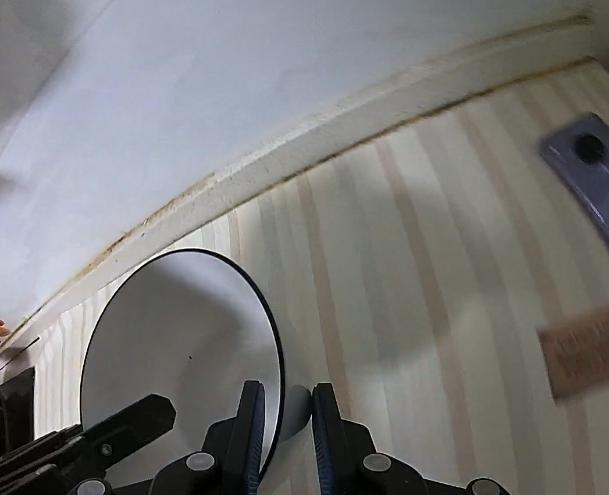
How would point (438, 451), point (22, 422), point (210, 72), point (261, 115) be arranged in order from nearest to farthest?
point (438, 451)
point (210, 72)
point (261, 115)
point (22, 422)

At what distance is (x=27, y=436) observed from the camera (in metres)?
0.49

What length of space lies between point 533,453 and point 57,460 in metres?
0.24

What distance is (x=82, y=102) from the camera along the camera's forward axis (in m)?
0.23

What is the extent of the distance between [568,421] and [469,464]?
0.07 m

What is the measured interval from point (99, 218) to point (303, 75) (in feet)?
0.88

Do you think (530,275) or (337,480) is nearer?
(337,480)

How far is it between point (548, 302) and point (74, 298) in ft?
1.93

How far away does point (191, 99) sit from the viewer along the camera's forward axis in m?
0.26

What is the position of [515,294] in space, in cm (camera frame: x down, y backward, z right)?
(2.6, -20.6, 13.9)

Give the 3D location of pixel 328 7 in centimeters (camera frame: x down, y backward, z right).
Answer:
(-17.2, -21.4, 1.9)

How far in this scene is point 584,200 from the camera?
196mm

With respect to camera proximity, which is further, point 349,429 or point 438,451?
point 438,451

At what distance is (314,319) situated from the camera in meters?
0.27

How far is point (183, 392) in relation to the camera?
169 millimetres

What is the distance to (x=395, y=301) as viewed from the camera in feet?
0.81

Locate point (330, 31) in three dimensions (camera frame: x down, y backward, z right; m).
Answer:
(-0.162, -0.233, 0.020)

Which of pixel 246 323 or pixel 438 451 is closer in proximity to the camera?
pixel 246 323

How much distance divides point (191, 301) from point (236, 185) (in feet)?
0.66

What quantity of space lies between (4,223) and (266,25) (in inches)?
14.07

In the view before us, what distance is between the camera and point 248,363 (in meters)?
0.16

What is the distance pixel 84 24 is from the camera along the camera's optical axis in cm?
17.8

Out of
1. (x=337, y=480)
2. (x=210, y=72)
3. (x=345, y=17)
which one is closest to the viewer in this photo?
(x=337, y=480)
